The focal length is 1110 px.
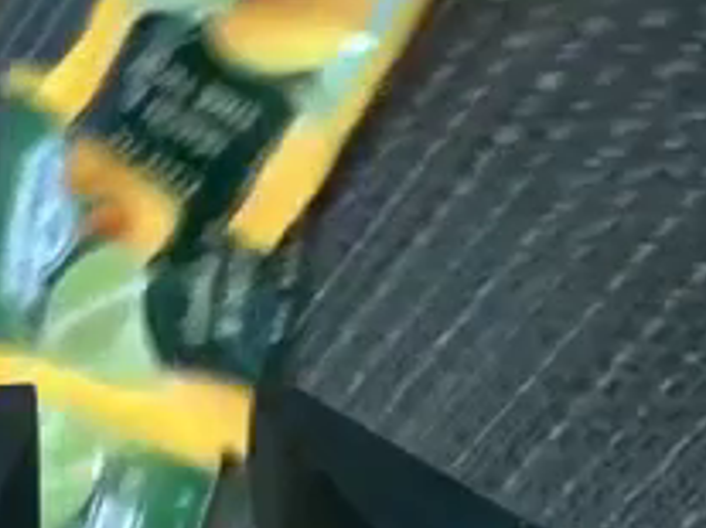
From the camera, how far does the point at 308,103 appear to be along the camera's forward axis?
0.651 feet

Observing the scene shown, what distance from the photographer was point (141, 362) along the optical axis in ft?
0.69

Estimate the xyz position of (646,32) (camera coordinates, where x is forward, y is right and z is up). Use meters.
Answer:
(0.186, 0.043, 0.035)

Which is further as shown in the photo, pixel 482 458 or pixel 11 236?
pixel 11 236

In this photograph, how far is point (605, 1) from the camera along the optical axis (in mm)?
188

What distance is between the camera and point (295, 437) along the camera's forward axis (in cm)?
9.5

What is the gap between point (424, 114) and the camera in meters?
0.20

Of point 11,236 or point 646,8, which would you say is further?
point 11,236

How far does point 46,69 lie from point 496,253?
103mm

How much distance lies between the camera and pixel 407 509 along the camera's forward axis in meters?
0.08

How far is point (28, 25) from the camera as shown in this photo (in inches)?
9.22

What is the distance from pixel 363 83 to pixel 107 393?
76mm

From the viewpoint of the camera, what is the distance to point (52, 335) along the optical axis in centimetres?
21.9

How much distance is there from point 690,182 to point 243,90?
0.243 feet

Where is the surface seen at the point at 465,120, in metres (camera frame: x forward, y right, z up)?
(0.196, 0.017, 0.024)

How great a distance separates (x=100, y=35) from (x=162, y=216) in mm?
41

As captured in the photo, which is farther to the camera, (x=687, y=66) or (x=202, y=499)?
(x=202, y=499)

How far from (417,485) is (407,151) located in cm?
11.8

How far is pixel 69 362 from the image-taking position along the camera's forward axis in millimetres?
216

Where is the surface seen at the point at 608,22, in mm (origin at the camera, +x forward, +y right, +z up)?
(188, 38, 38)
